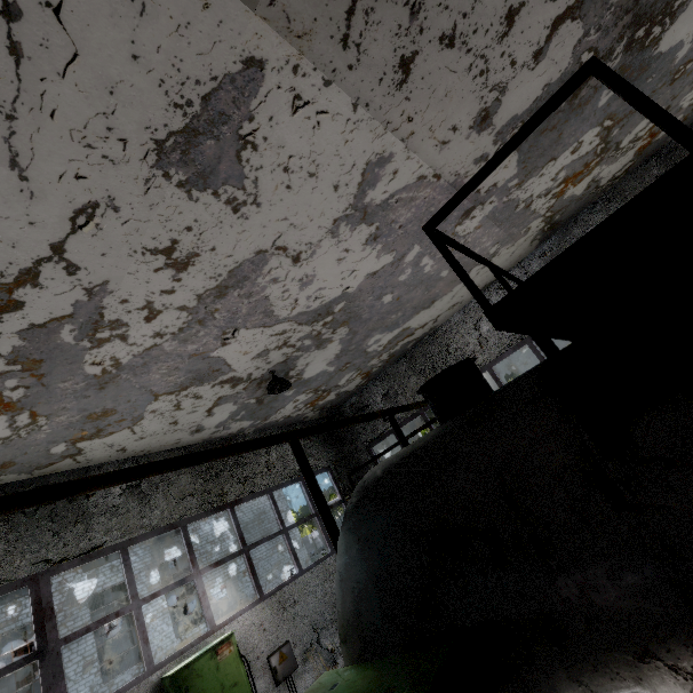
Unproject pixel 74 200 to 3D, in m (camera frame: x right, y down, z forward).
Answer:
(-2.52, -1.35, 3.46)

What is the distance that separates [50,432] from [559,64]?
9.65m

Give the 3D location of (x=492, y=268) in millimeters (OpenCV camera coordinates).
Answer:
(1374, -733, 3416)

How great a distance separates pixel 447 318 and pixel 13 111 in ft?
33.4

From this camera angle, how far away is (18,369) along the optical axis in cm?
491

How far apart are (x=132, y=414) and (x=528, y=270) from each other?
33.2 ft

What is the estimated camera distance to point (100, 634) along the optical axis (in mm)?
51126

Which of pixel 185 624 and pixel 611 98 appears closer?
pixel 611 98

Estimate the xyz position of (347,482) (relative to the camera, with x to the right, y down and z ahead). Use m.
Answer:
(0.04, 4.84, 13.01)

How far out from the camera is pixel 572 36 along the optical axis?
4.46 m

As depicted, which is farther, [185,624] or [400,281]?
[185,624]

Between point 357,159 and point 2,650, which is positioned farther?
point 2,650

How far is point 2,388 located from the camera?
506 centimetres

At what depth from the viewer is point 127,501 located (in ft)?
27.4

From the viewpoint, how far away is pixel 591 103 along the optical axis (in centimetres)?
572

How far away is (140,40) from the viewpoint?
2733 mm

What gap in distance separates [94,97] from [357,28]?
230 cm

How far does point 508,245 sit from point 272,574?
35.1 metres

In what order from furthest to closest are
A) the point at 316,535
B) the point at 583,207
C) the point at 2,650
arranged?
the point at 316,535 > the point at 2,650 > the point at 583,207

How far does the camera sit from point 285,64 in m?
3.30

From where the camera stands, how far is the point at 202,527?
104ft

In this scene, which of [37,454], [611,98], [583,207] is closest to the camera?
[611,98]

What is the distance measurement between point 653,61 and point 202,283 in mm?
7564
